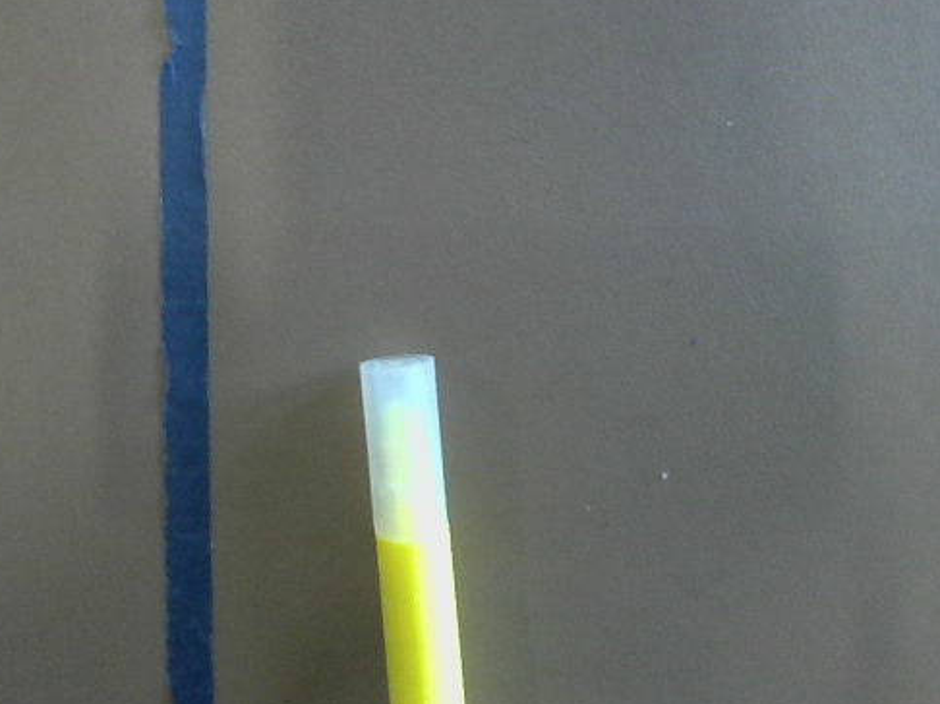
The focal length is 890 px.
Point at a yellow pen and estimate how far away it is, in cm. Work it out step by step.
Pixel: (418, 579)
Endpoints: (376, 548), (449, 541)
Size in the image = sqrt((449 - 376)^2 + (548 - 541)^2) = 73 px
Physical size: about 1.5 cm
Depth = focal length * physical size / size in the image = 890 * 1.5 / 73 = 18.3 cm
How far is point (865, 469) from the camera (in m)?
0.195
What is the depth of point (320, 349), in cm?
19.2
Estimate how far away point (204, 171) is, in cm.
19.0
